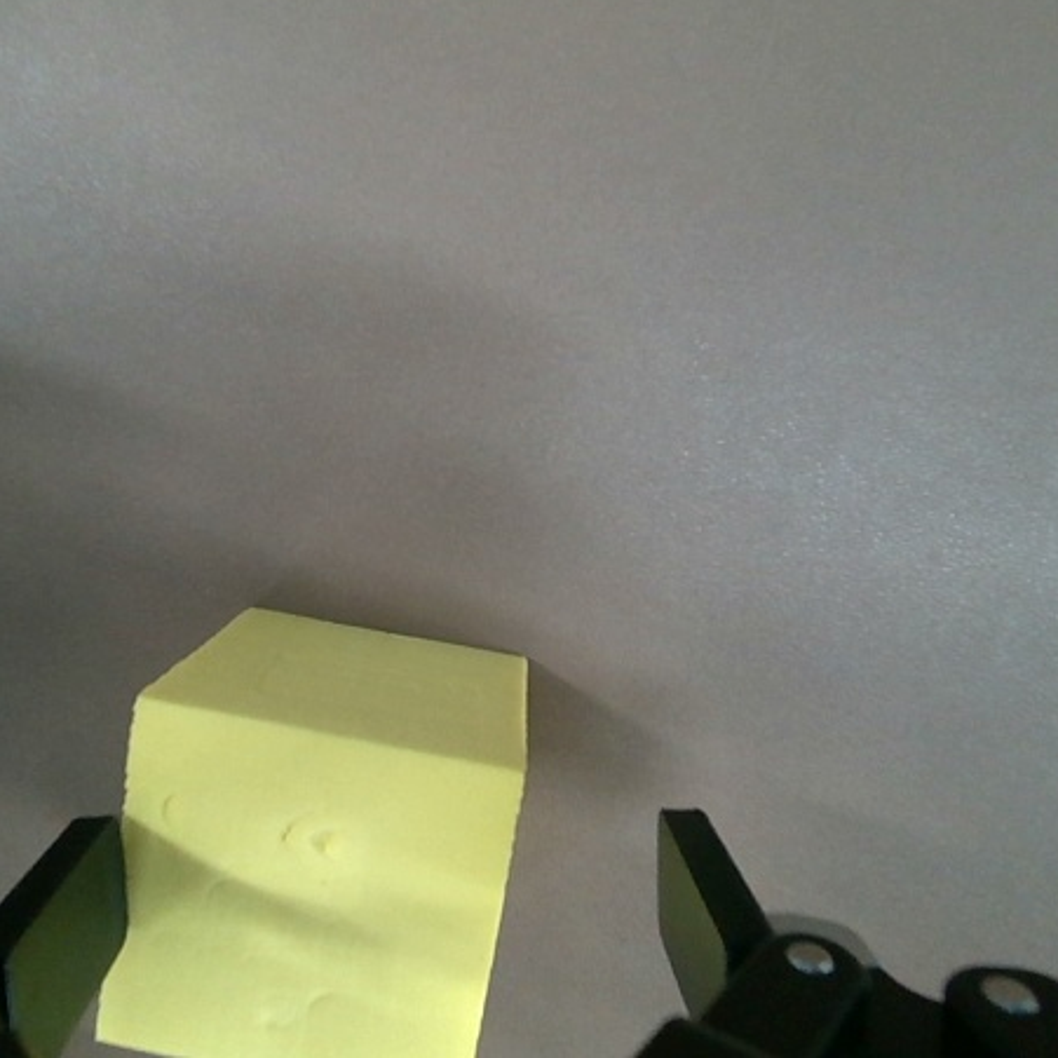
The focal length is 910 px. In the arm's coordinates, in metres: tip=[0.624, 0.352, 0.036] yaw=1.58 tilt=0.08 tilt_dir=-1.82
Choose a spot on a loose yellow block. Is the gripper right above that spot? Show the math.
Loose yellow block: at (327, 850)
Where the gripper would land: (391, 829)
Offset right in the picture ≈ -0.006 m
Offset up in the picture ≈ 0.009 m, ignoring height (the point only appears below the landing spot because of the viewpoint)
Picture right, in the arm's axes = (cos(yaw), sin(yaw)) = (cos(1.58), sin(1.58)) = (-0.009, 1.000)
Picture up, in the arm's axes = (-sin(yaw), cos(yaw)) = (-1.000, -0.009)
Move = offset right · picture right + offset up · picture up = -0.006 · (-0.009, 1.000) + 0.009 · (-1.000, -0.009) = (-0.009, -0.006) m
Goal = tip + move = (0.624, 0.352) + (-0.009, -0.006) = (0.615, 0.346) m
Length of the move = √((-0.009)² + (-0.006)²) = 0.011 m
Lined up (within 0.02 m)? 0.011 < 0.02, so yes
